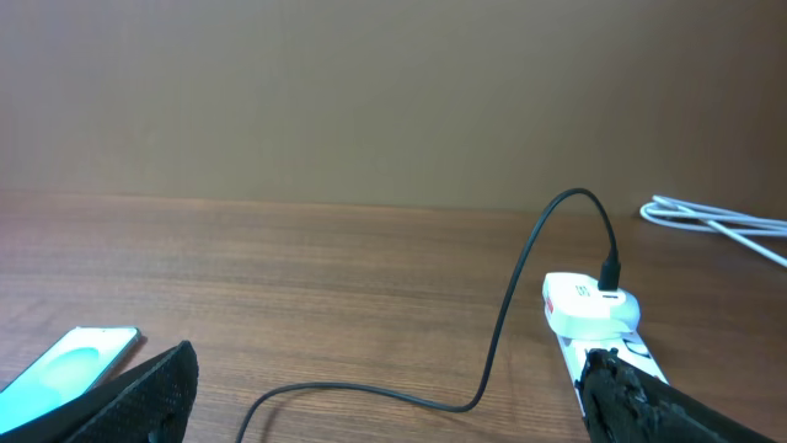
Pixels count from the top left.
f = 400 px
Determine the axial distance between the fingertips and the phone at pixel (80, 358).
184 millimeters.
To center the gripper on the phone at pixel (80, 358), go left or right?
Left.
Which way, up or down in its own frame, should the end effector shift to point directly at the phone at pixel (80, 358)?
Down.
